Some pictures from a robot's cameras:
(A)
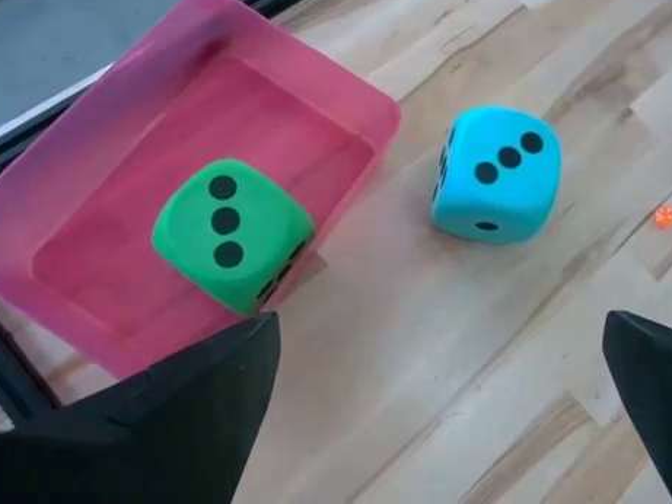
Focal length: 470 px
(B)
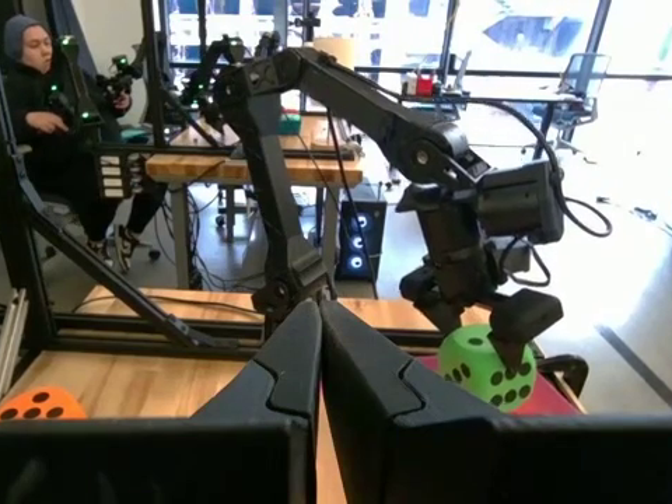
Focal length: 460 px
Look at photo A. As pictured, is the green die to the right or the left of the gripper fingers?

left

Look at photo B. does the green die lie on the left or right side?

right

